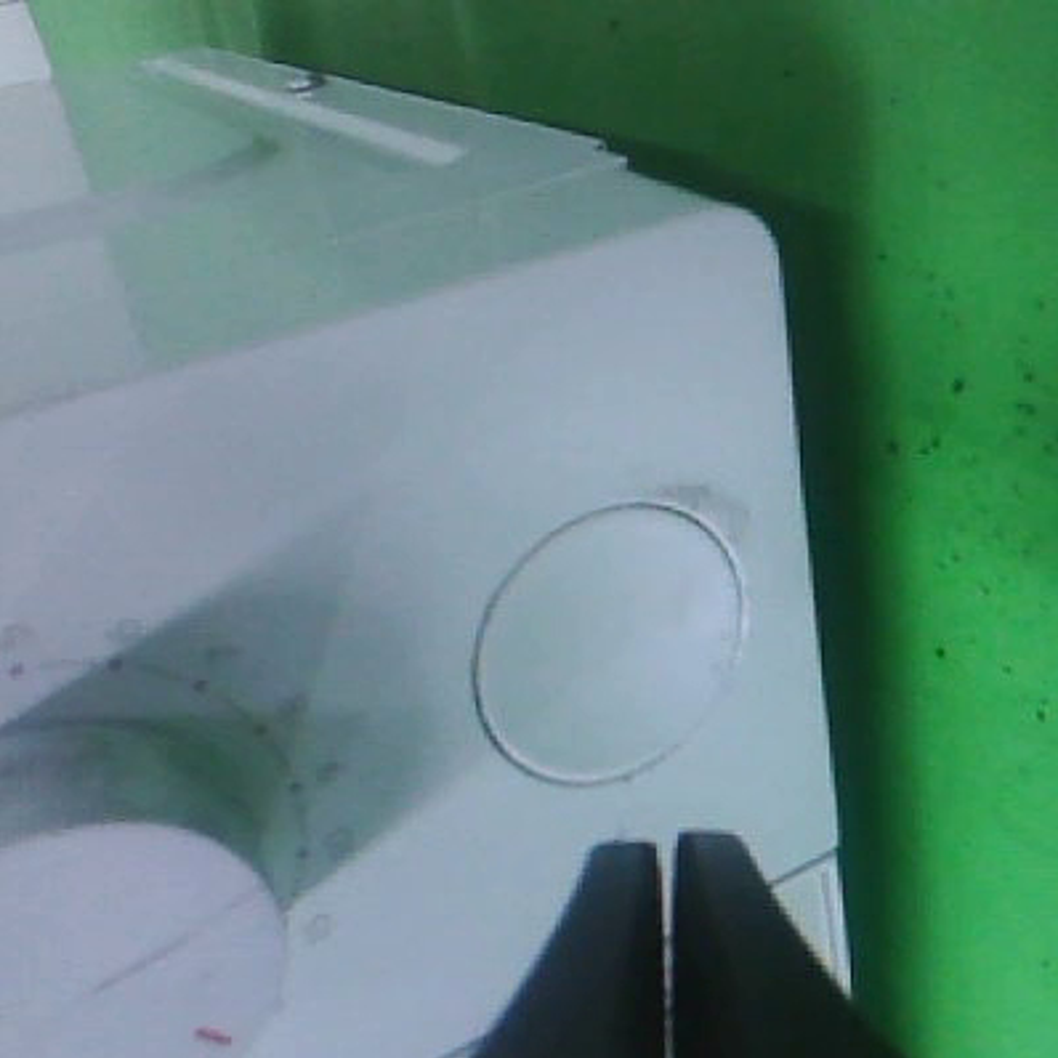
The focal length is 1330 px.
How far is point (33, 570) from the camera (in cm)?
12.1
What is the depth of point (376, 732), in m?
0.144
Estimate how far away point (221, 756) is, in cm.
13.6
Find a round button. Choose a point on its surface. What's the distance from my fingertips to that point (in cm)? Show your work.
Where the fingertips would meet: at (638, 934), depth ≈ 12.0 cm
Round button: at (610, 644), depth ≈ 15.2 cm
Forward = object depth - fingertip depth = 15.2 - 12.0 = 3.2 cm
Right of the fingertips ≈ -0.3 cm
Down from the fingertips ≈ -2.5 cm
Total distance = √(forward² + right² + down²) = √(3.2² + (-0.3)² + (-2.5)²) = 4.1 cm
